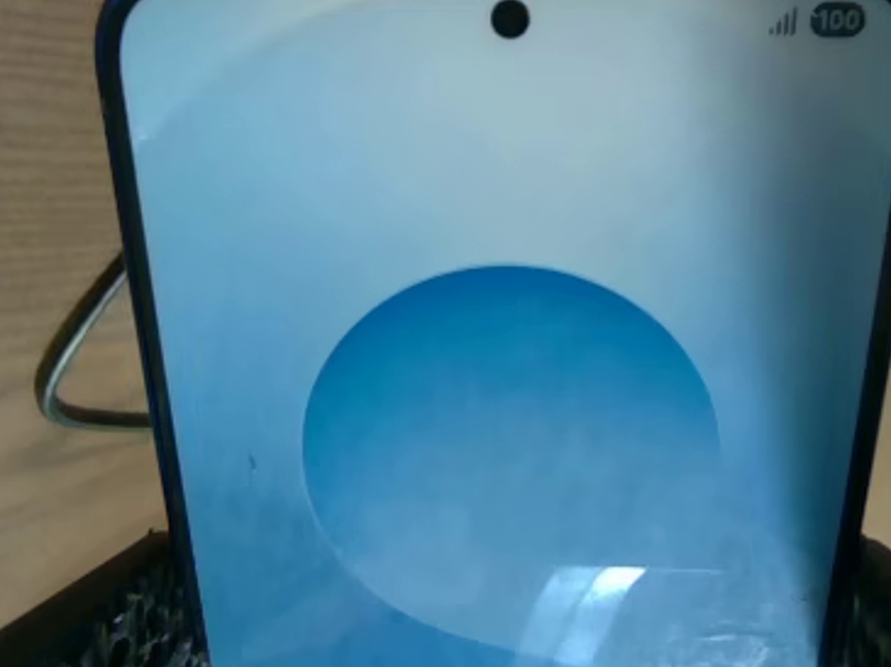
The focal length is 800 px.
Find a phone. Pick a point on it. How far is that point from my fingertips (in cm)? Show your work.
Where the fingertips would meet: pixel (512, 581), depth ≈ 9.5 cm
Phone: pixel (518, 182), depth ≈ 7.2 cm
Ahead = object depth - fingertip depth = 7.2 - 9.5 = -2.3 cm
Right of the fingertips ≈ 0.1 cm
Down from the fingertips ≈ -4.4 cm
Total distance = √(ahead² + right² + down²) = √((-2.3)² + 0.1² + (-4.4)²) = 5.0 cm
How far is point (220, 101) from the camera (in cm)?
7.0
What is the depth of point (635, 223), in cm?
7.2
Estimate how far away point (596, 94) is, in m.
0.069
